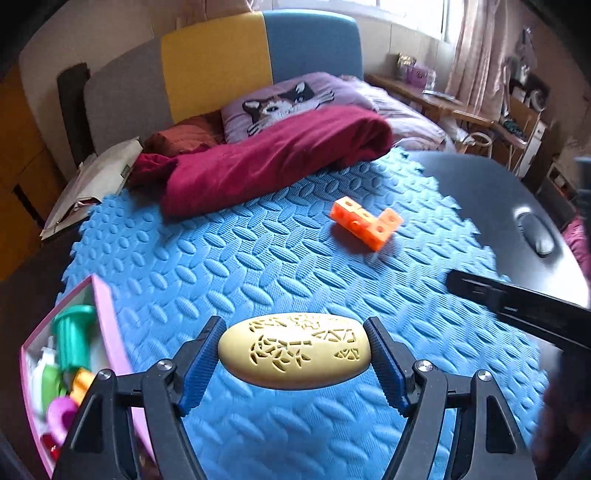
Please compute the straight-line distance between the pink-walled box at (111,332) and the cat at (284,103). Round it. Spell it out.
sixty-three centimetres
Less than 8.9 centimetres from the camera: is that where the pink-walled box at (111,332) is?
nope
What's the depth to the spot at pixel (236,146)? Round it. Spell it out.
twenty-nine centimetres
